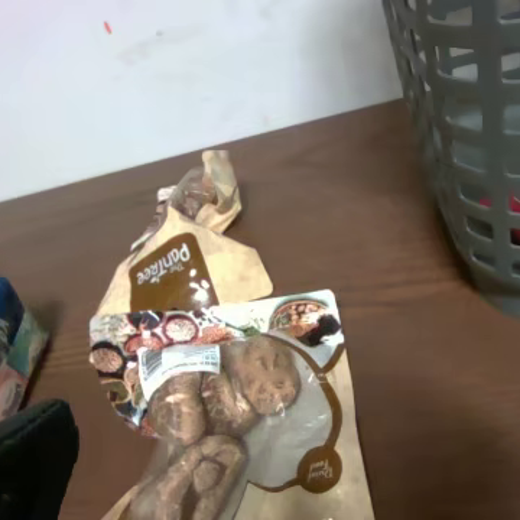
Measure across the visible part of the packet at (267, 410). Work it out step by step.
Actual size ≈ 12.5 cm
Opposite edges: (130, 423), (352, 403)
Size in pixels = sqrt((352 - 130)^2 + (423 - 403)^2) = 223 px
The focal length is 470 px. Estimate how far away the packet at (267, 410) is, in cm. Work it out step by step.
Depth = focal length * actual size / size in pixels = 470 * 12.5 / 223 = 26.3 cm
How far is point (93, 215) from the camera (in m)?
0.561
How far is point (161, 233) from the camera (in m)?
0.386
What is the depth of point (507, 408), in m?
0.252
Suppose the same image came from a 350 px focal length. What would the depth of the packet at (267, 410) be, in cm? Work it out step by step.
Depth = focal length * actual size / size in pixels = 350 * 12.5 / 223 = 19.6 cm
